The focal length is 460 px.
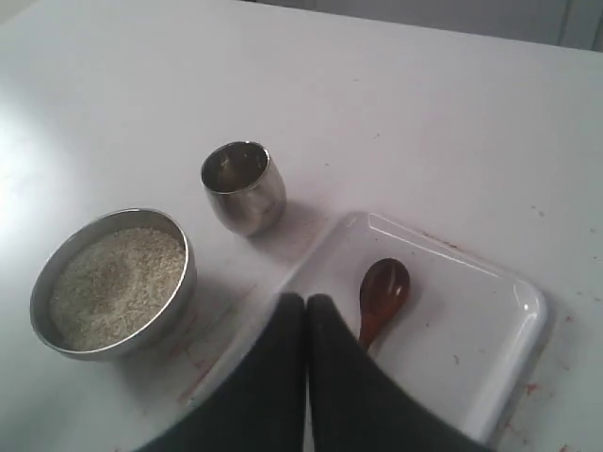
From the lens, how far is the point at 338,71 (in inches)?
25.67

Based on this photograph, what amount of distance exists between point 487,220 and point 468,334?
119 millimetres

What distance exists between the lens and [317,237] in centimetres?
46.8

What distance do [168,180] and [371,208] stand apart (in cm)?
25.9

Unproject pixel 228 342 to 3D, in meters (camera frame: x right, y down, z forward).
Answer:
(-0.064, 0.123, 0.416)

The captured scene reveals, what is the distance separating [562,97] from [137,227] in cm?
48.3

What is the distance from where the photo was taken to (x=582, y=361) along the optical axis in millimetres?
346

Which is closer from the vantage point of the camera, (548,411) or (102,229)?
(548,411)

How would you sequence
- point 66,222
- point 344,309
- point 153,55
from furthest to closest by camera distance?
point 153,55
point 66,222
point 344,309

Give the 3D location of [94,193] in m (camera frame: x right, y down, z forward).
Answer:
(-0.260, -0.014, 0.590)

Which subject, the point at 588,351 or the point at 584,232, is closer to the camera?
the point at 588,351

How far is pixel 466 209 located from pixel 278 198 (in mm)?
186

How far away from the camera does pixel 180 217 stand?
531 millimetres

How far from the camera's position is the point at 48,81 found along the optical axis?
0.81 m

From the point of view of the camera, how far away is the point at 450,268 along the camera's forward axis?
1.368 ft

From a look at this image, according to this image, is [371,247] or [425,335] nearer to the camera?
[425,335]

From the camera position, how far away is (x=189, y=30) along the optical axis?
2.709ft

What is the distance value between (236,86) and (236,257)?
1.011 ft

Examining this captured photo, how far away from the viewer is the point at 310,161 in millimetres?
546

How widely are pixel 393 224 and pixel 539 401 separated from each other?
0.19 m

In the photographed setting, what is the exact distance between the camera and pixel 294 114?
24.03 inches

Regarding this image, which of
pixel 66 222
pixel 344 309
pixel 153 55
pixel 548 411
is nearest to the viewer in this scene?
pixel 548 411

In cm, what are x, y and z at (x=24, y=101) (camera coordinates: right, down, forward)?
(-46.2, -17.3, 78.3)
